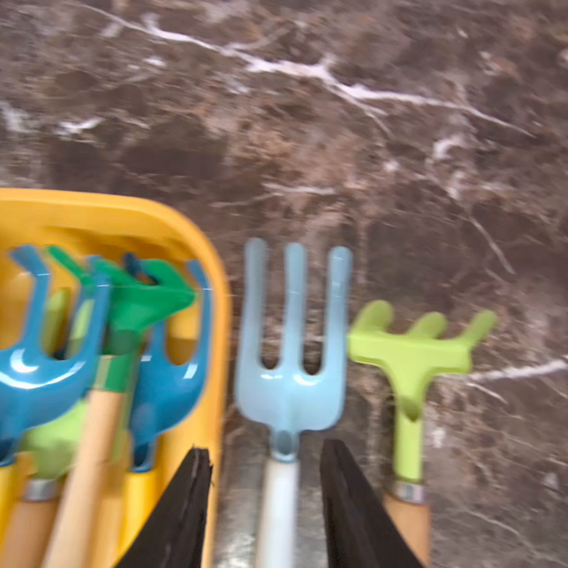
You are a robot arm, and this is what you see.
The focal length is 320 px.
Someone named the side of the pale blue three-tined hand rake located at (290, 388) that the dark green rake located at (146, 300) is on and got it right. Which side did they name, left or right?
left
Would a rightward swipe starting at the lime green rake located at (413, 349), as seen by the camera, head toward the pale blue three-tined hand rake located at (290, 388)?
no
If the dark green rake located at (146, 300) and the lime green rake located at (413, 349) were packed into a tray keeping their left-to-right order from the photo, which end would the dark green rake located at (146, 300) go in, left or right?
left
